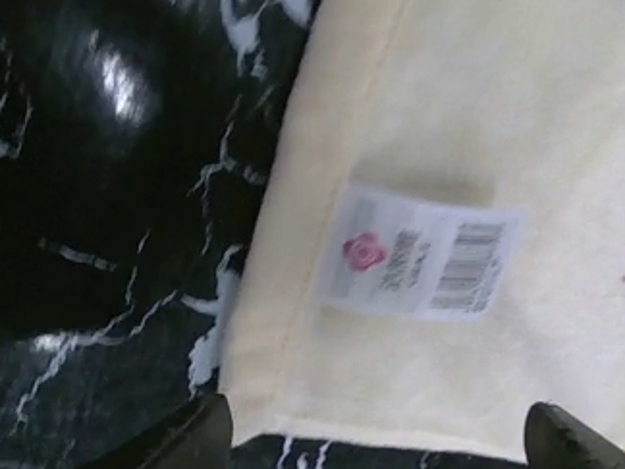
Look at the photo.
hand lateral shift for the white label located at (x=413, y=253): right: 8 mm
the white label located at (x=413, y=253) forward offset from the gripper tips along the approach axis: 41 mm
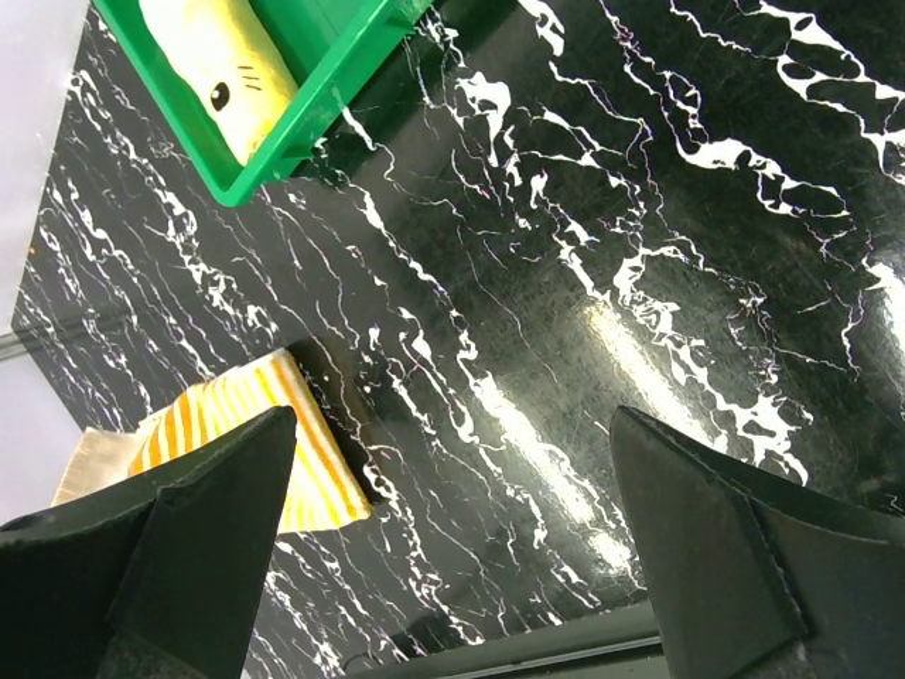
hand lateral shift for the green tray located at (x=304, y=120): left: 96 mm
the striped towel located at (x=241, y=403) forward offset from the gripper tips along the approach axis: 212 mm
